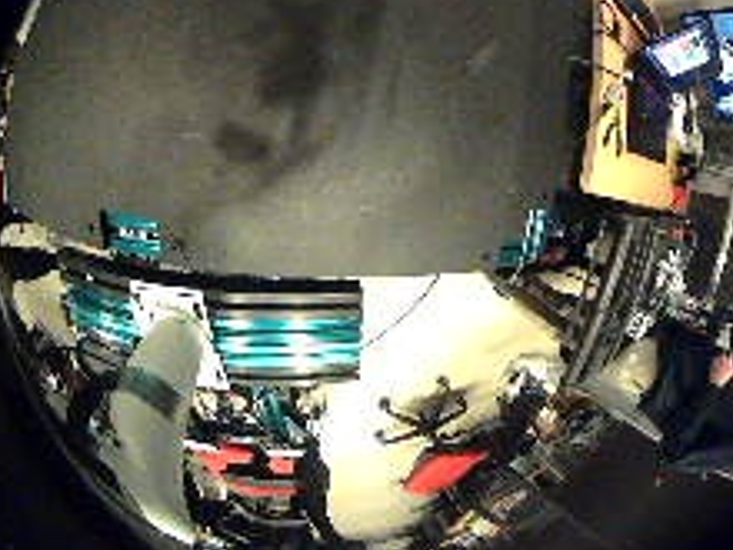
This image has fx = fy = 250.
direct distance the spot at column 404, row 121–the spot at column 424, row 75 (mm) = 59
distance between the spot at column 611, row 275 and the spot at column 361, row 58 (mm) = 526
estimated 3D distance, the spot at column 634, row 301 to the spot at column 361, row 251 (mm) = 664
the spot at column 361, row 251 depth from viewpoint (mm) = 277
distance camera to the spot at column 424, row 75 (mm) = 201
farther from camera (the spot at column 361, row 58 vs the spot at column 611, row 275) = spot at column 611, row 275
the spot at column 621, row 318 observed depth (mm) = 429
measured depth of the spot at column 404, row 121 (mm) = 222
